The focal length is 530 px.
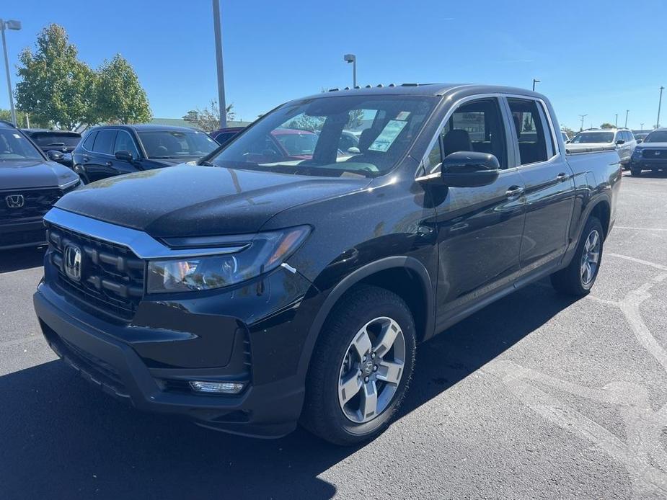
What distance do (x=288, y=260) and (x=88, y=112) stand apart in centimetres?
3631

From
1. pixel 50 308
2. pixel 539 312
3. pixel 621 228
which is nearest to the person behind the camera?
pixel 50 308

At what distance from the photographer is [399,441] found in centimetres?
295

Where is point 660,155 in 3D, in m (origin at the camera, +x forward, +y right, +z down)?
(19.34, 11.88, -3.44)

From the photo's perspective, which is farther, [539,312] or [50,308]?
[539,312]

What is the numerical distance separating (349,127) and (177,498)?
245 centimetres

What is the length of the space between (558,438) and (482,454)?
1.62 feet

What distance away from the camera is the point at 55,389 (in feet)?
11.2

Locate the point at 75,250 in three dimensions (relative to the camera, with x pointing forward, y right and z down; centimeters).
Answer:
(270, -131, 0)

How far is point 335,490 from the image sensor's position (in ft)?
8.34

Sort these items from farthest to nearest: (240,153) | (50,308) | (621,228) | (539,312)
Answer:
1. (621,228)
2. (539,312)
3. (240,153)
4. (50,308)

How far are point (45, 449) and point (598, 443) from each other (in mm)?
2973

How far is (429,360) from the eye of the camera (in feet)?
13.0

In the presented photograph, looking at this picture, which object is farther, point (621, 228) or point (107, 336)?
point (621, 228)

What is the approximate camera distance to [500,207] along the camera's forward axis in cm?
363

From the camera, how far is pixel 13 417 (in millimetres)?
3092

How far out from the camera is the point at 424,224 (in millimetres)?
2980

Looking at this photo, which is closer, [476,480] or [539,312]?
[476,480]

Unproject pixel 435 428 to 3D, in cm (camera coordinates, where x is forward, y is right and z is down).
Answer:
(306, 59, 103)

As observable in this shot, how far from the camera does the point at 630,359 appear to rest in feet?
12.9

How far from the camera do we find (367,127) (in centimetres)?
350

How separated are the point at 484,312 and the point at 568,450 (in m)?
2.17

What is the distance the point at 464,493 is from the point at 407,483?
27cm
